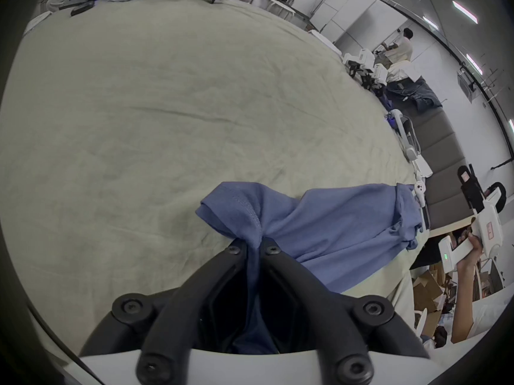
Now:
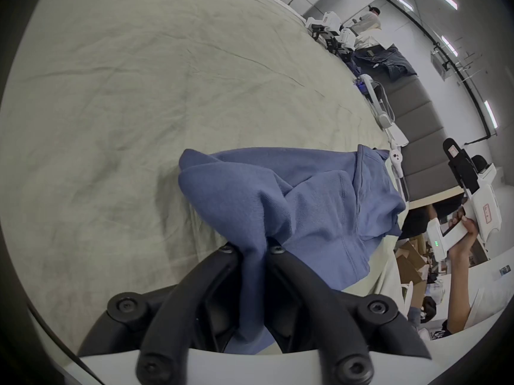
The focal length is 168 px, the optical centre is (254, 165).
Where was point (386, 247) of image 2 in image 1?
[401, 265]
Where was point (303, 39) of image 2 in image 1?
[343, 80]
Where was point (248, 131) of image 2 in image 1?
[318, 174]
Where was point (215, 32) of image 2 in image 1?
[288, 90]
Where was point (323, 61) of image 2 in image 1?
[359, 99]
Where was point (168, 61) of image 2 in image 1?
[267, 120]
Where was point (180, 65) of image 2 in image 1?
[275, 124]
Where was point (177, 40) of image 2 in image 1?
[267, 100]
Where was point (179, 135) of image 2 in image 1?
[284, 177]
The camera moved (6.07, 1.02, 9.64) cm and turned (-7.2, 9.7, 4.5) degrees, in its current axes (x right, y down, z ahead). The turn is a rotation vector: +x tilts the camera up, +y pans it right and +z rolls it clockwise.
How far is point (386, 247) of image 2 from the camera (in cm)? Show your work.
Same point in image 1: (401, 265)
Lens distortion: too large to triangulate
Depth ≈ 29.1 cm
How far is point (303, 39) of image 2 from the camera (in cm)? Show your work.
Same point in image 1: (343, 80)
Lens distortion: too large to triangulate
Depth ≈ 46.9 cm
